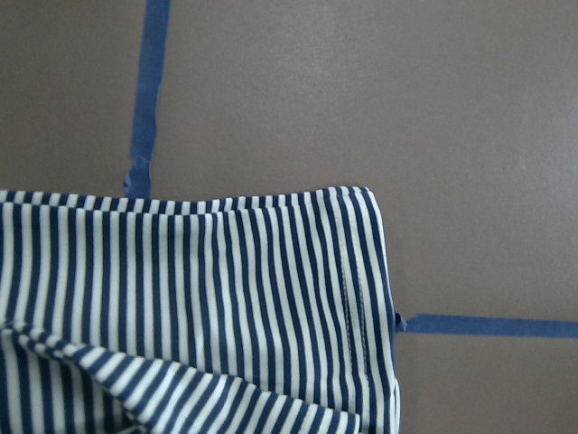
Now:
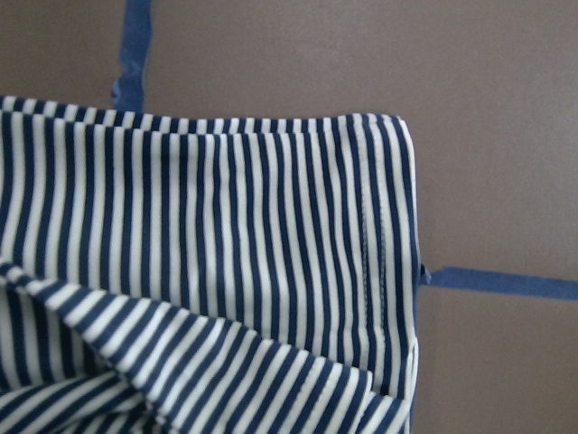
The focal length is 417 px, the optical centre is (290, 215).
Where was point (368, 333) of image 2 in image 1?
[354, 379]
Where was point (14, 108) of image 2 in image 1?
[42, 202]
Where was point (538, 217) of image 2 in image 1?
[496, 265]
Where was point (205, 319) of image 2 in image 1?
[210, 376]
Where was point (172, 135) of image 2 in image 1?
[176, 216]
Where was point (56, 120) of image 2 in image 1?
[77, 210]
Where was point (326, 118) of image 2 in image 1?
[306, 193]
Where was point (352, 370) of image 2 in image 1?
[342, 414]
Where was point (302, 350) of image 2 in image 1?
[296, 399]
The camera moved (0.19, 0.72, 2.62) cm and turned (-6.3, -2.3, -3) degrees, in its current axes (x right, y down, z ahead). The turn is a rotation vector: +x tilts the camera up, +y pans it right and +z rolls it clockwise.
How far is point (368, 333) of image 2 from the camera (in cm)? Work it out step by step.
Match in image 1: (354, 379)
Lens distortion: small
Without the rotation = (354, 379) rotated by (6.3, 2.3, 3) degrees = (361, 332)
Parallax in x = 361 - 368 = -7 px, too small to triangulate
Depth by eye ≈ 16.4 cm
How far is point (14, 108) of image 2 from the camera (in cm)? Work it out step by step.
Match in image 1: (42, 202)
Lens distortion: small
Without the rotation = (42, 202) rotated by (6.3, 2.3, 3) degrees = (64, 144)
Parallax in x = 64 - 14 = 50 px
Pixels from centre = 64 - 290 = -226 px
Depth = (focal length × move right - pixels from centre × move ahead) / parallax = (417 × 0.19 - (-226) × 2.62) / 50 = (79.23 - (-592.12)) / 50 = 671.35 / 50 = 13.4 cm
